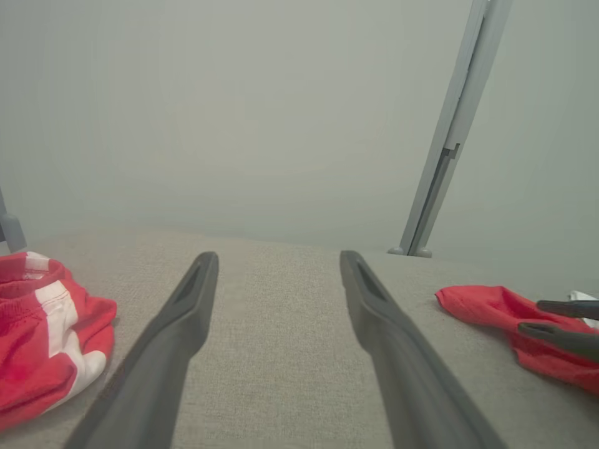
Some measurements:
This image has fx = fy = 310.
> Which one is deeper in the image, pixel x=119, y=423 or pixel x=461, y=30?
pixel x=461, y=30
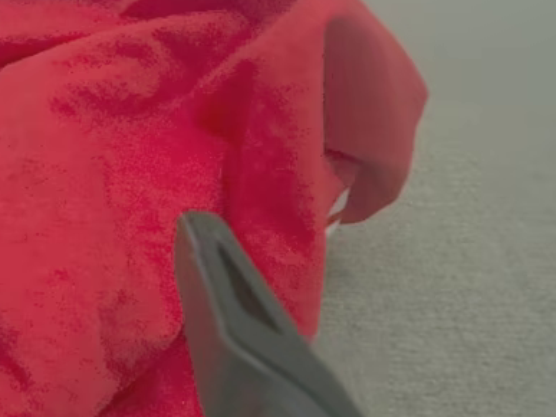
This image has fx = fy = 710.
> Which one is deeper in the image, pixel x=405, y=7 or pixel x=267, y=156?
pixel x=405, y=7
